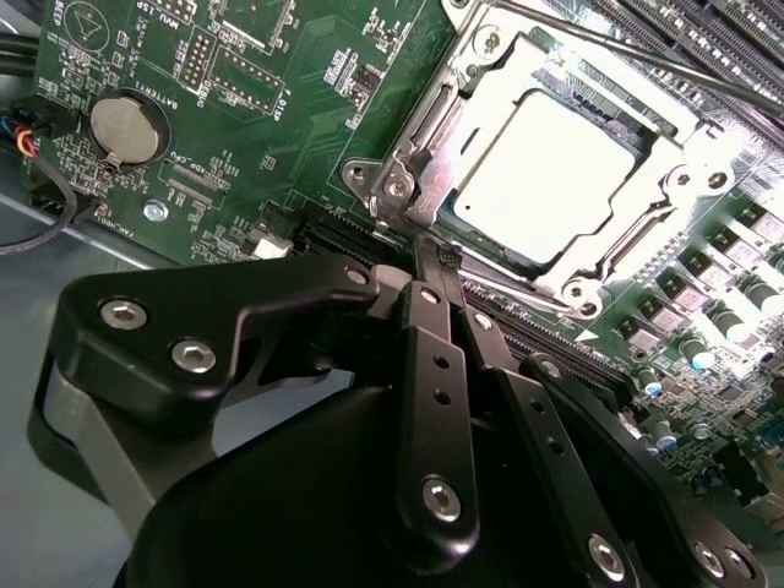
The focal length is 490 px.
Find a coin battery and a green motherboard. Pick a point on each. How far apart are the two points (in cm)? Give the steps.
Coin battery: pixel (126, 129), depth ~ 14.2 cm
Green motherboard: pixel (245, 147), depth ~ 14.9 cm
Gap in the image plane ~ 3.3 cm
Depth gap = 14.9 - 14.2 = 0.7 cm
Straight-line distance = sqrt(gap in the image plane**2 + depth gap**2) = sqrt(3.3**2 + 0.7**2) = 3.4 cm
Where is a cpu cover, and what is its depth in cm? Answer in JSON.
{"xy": [671, 173], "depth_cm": 13.9}
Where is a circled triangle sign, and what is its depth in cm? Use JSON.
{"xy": [83, 21], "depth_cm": 13.3}
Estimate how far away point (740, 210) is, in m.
0.15
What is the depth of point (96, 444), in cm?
6.8
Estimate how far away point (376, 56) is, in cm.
13.3
